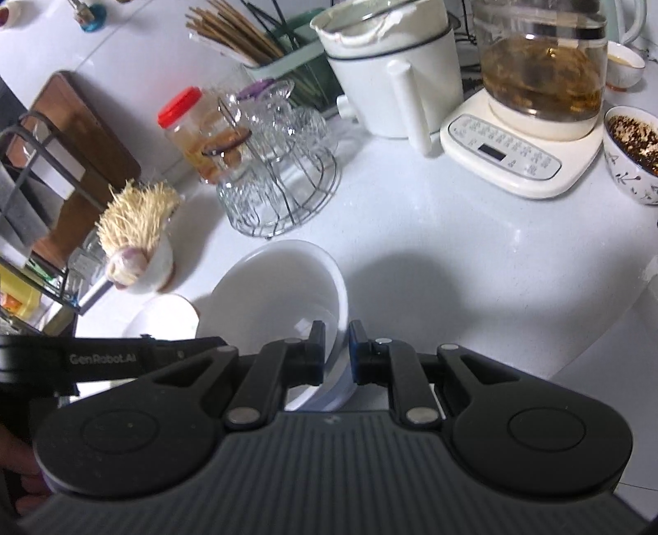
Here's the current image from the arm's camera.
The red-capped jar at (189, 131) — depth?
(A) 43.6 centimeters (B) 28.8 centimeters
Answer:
A
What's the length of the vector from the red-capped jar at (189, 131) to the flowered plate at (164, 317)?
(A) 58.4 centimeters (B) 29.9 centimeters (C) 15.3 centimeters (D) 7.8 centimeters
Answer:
B
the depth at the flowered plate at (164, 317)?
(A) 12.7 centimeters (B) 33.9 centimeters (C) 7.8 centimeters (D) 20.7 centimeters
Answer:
B
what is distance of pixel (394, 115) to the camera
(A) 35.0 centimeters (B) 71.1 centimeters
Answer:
A
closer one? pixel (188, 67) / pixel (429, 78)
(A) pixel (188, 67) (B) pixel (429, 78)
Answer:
B
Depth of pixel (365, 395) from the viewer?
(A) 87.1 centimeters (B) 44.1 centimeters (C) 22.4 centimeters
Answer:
C
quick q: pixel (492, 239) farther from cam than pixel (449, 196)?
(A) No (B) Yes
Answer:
A
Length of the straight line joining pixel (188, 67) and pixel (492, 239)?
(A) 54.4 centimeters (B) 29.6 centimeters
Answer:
A
